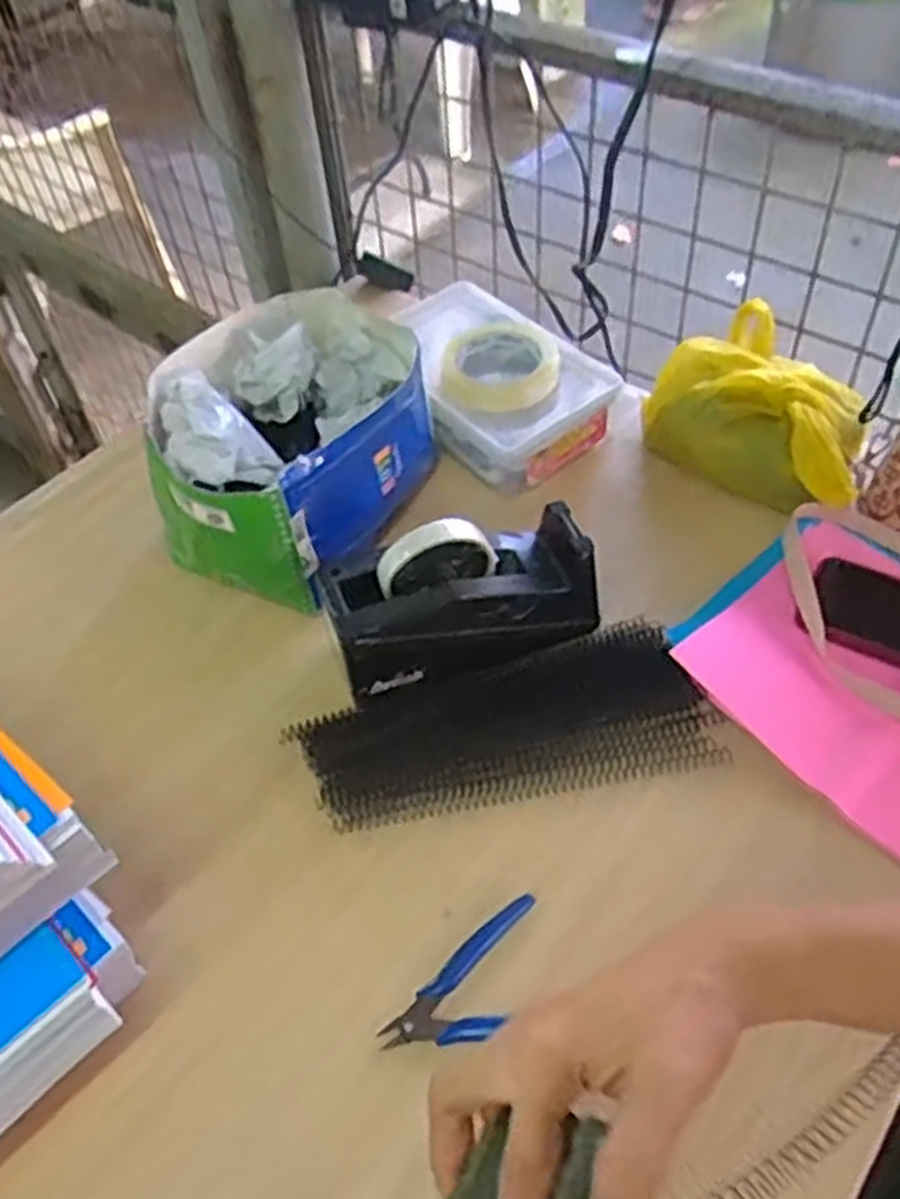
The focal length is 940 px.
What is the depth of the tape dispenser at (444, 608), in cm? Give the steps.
Edges: (331, 626), (595, 554)
Physical size ≈ 20.2 cm
Size in pixels = sqrt((595 - 331)^2 + (626 - 554)^2) = 274 px
Distance from the camera = focal length * physical size / size in pixels = 940 * 20.2 / 274 = 69.3 cm
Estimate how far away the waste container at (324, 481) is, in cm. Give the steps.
Edges: (252, 310), (255, 595)
Physical size ≈ 23.9 cm
Size in pixels = sqrt((255 - 252)^2 + (595 - 310)^2) = 285 px
Distance from the camera = focal length * physical size / size in pixels = 940 * 23.9 / 285 = 78.8 cm
